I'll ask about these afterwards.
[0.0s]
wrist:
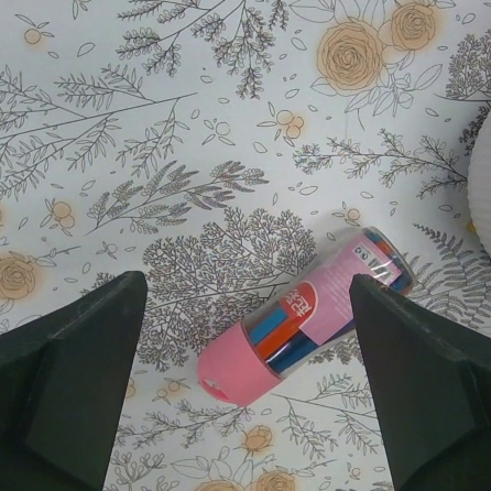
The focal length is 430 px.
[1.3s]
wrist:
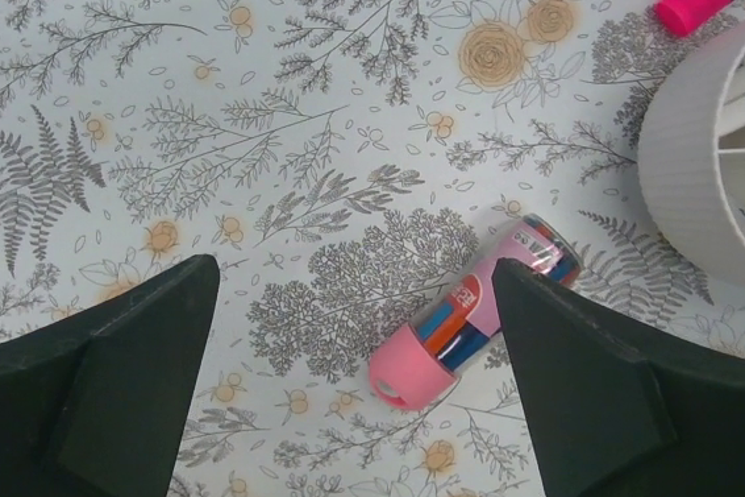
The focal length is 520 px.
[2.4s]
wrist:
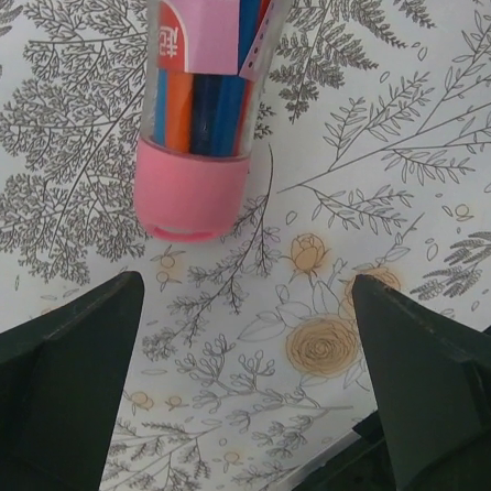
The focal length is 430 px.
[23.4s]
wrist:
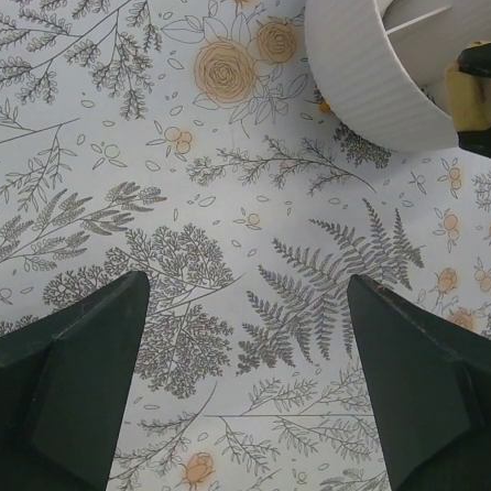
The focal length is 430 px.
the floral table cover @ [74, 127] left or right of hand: Left.
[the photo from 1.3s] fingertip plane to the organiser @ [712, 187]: 2.5 inches.
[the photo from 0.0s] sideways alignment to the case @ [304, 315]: 1.2 inches to the right.
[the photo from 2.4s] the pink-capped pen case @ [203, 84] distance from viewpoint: 5.5 inches.
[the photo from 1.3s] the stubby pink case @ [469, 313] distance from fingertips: 5.7 inches.
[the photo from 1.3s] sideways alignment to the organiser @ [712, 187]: 6.0 inches to the right.
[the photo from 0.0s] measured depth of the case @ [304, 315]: 9.1 inches.
